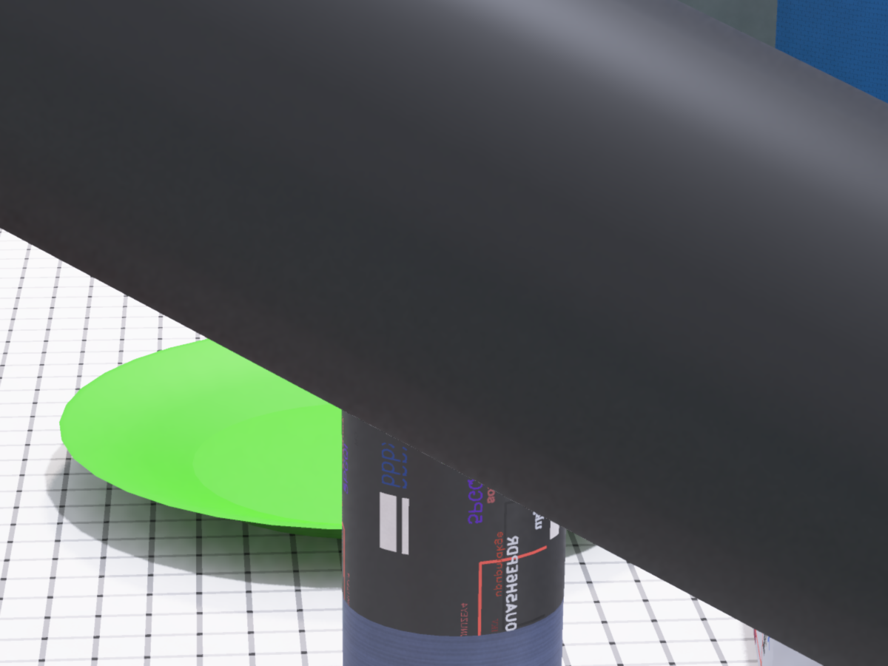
distance camera the spot at [426, 353]
Measure in centimetres. Round it. Say it as you would aloud. -> thirty-two centimetres
I want to know how far the spot at [604, 399] is from the camera. Measure in centimetres. Round it. Say it as you would aloud. -> thirty-two centimetres
Let me know the depth of the spot at [240, 223]. Measure in centimetres. Round it. Say it as you would aloud. -> thirty-three centimetres
Estimate the true distance between the spot at [658, 142] and the spot at [604, 399]. Measure in centimetres. Round it. Say it as you would aloud. -> three centimetres
From the camera, how far is the spot at [562, 29] in centimetres? Round it. Say it as you would aloud. -> thirty-three centimetres
distance camera the spot at [8, 246]
Measure in centimetres. Round it. Say it as you would aloud. -> one hundred fifteen centimetres
Which is closer to the camera if you compare the spot at [437, 590] and the spot at [658, 142]? -> the spot at [658, 142]
